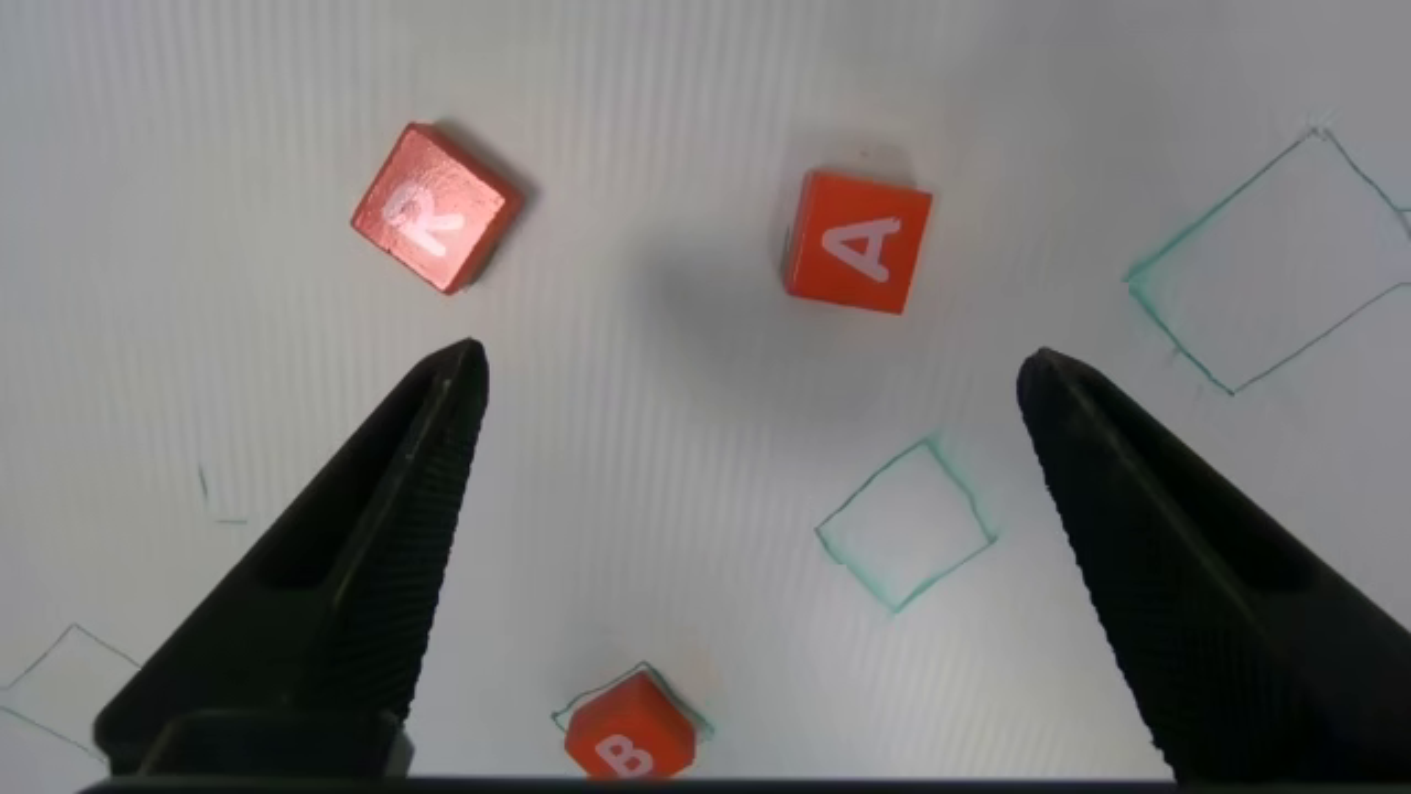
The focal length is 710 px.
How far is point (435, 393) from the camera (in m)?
0.104
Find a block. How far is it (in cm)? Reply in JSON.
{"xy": [437, 208], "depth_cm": 17.0}
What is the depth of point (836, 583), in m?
0.215
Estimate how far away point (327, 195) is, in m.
0.184
